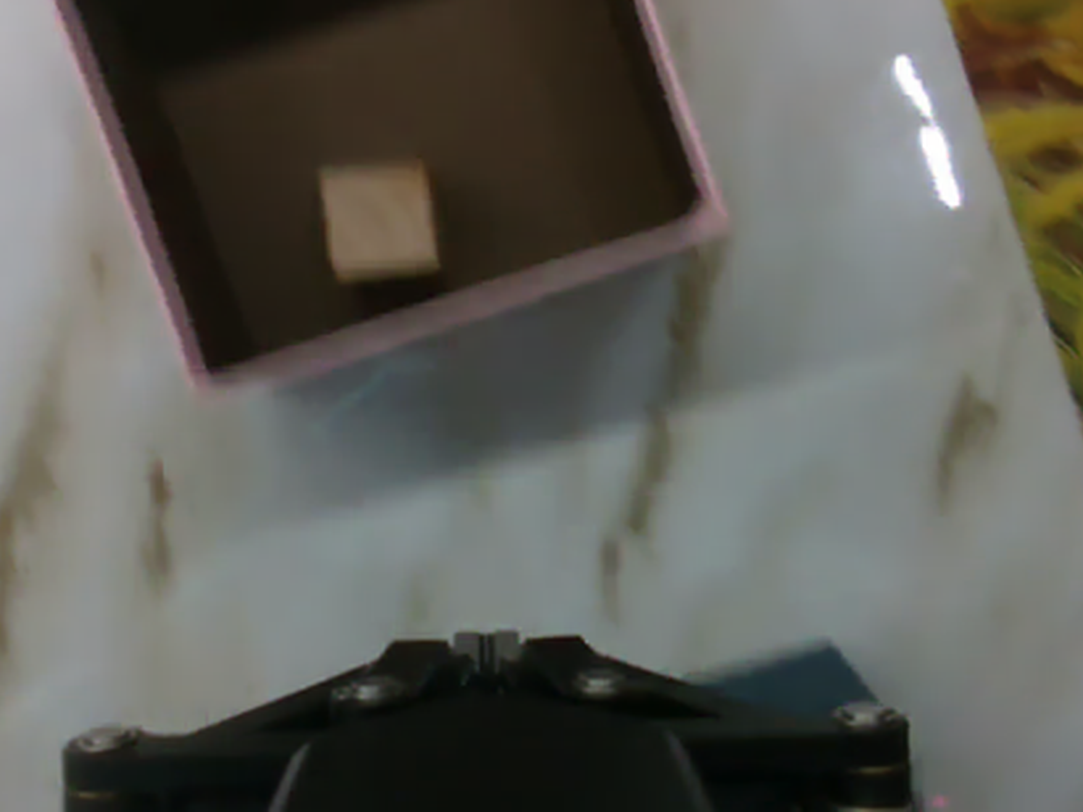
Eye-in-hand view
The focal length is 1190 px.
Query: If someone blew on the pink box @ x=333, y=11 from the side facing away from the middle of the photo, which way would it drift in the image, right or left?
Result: Right.
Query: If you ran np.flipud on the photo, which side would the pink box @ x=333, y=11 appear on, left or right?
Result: Left.
